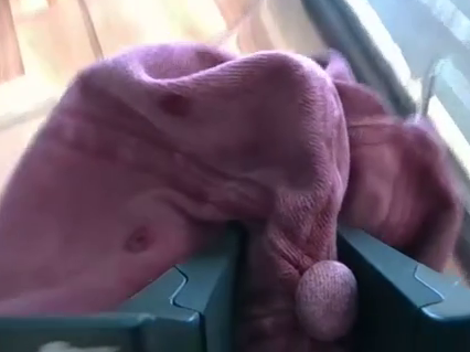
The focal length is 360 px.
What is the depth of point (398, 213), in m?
0.11
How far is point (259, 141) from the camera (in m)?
0.10
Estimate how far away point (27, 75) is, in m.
0.23
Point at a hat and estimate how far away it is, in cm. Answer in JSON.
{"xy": [181, 147], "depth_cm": 9.9}
